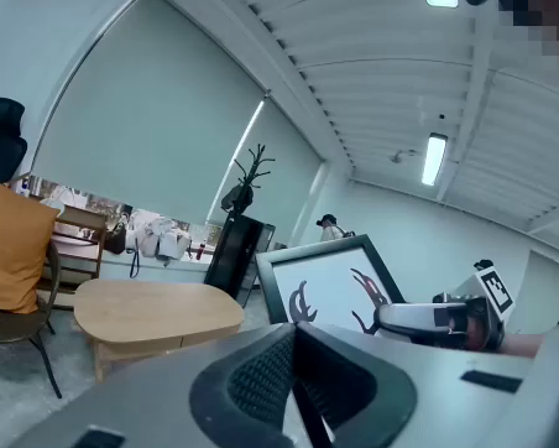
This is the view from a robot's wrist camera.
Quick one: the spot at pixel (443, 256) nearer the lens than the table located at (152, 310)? No
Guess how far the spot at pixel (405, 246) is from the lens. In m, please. 3.083 metres
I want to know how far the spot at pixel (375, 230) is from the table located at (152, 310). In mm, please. 3683 millimetres
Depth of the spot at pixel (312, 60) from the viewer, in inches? 65.0 inches
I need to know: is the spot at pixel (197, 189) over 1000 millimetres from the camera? Yes
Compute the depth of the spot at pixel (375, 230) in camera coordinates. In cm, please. 344.4 centimetres
